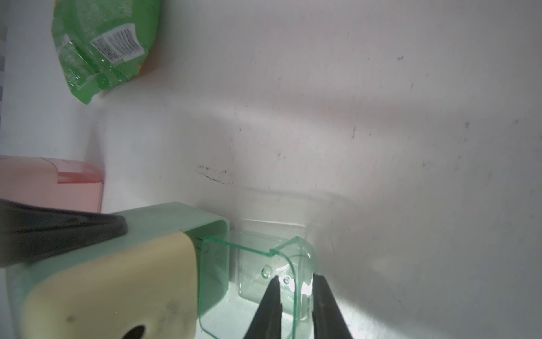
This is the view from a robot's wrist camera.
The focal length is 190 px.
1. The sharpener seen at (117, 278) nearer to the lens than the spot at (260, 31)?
yes
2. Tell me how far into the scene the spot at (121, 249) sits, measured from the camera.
about 8.3 cm
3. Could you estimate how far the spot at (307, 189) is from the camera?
about 11.5 cm
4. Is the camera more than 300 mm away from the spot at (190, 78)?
no
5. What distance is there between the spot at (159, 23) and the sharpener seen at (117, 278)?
about 19.5 cm
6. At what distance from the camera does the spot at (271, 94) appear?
about 12.3 cm
